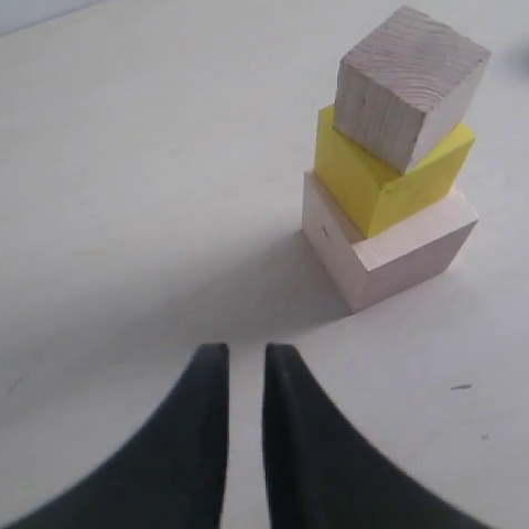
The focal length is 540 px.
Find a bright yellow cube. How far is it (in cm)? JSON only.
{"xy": [378, 197], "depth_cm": 28.8}
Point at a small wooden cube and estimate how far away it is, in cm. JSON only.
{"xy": [410, 77], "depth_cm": 24.5}
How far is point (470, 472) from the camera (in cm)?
33.9
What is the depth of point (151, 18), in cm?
55.3
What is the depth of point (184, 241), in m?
0.429
